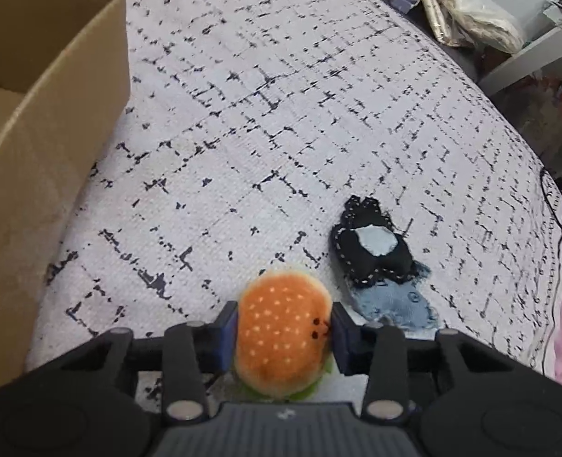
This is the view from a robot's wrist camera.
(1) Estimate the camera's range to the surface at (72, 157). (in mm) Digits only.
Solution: 134
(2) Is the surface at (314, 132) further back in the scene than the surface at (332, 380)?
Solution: Yes.
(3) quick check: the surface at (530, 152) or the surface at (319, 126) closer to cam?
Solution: surface at (319, 126)
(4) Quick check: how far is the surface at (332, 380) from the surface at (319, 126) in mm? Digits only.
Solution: 187
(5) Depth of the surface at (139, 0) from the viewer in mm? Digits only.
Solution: 251
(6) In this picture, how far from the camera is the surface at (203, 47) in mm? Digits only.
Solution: 253
